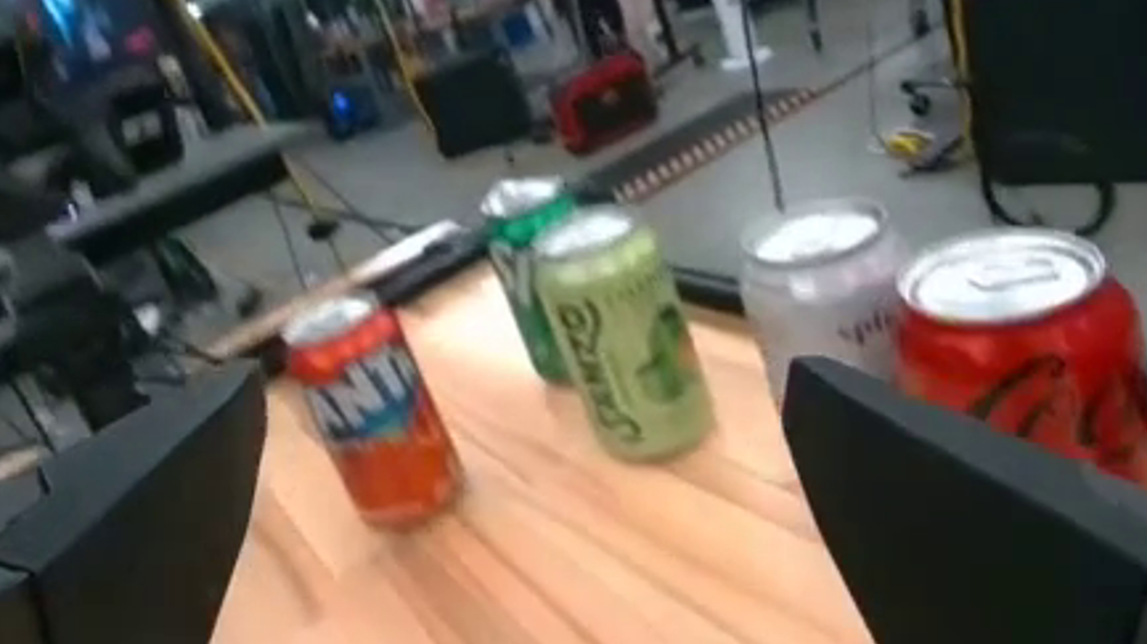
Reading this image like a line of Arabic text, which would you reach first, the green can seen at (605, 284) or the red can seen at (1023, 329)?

the red can

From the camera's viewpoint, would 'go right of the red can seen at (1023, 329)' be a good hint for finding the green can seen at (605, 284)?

no

